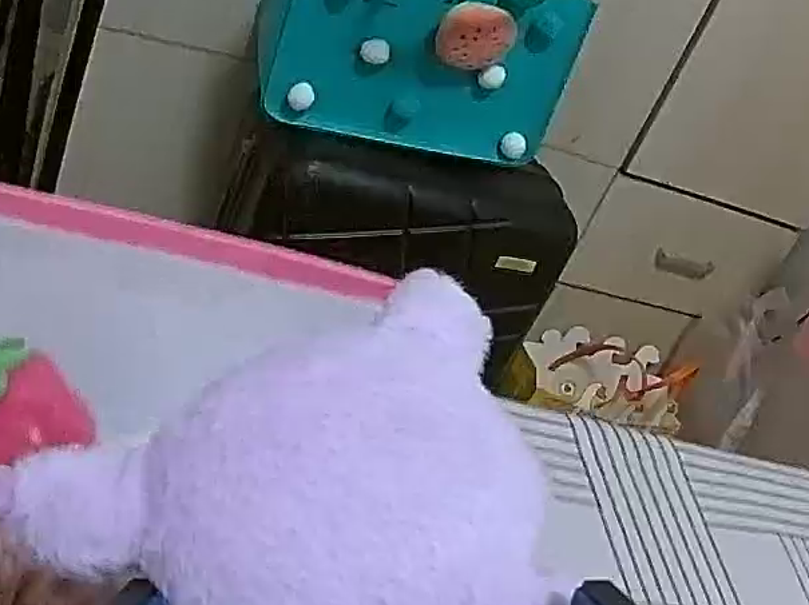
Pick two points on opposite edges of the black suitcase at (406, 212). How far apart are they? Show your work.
Physical size ~ 35.7 cm
Edges: (256, 127), (550, 293)
Size in pixels = sqrt((550 - 256)**2 + (293 - 127)**2) = 338 px
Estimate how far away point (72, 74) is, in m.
0.822
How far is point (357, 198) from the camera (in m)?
0.940
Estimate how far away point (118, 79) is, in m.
1.044
